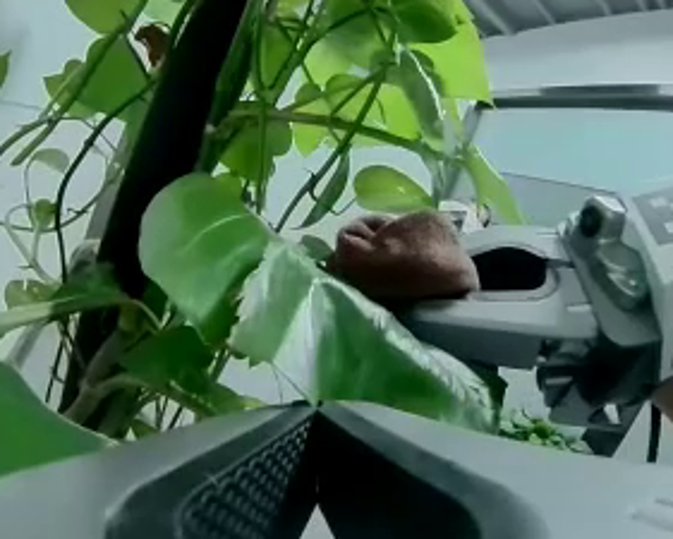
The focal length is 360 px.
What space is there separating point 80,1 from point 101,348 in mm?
393

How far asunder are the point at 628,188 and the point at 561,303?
8.482ft

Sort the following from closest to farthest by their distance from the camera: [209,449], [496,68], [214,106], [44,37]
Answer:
[209,449]
[214,106]
[44,37]
[496,68]

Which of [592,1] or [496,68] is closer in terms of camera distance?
[592,1]

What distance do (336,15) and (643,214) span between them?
0.371 meters

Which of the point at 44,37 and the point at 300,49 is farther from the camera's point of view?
the point at 44,37

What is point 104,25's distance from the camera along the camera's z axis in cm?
34.1

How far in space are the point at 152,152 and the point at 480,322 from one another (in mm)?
287

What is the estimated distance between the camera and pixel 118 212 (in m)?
0.291

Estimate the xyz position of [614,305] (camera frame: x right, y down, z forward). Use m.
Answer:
(0.137, 0.020, 0.157)

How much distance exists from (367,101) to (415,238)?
17.6 cm

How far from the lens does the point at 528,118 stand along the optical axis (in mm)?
2707

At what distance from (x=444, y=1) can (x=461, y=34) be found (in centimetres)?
3.8

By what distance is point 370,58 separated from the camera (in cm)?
40.9

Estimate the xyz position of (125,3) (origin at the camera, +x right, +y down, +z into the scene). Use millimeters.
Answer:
(-255, -320, 329)

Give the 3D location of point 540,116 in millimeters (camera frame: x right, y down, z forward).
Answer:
(1694, -1227, 2612)

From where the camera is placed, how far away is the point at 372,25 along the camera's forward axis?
358 mm

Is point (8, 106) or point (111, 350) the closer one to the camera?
point (111, 350)

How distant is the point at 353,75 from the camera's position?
0.459m

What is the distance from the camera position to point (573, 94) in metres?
2.334

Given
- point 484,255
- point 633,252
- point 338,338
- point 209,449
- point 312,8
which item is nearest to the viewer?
point 209,449

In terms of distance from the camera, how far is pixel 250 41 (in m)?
0.258

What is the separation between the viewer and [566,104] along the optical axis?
242.1 centimetres
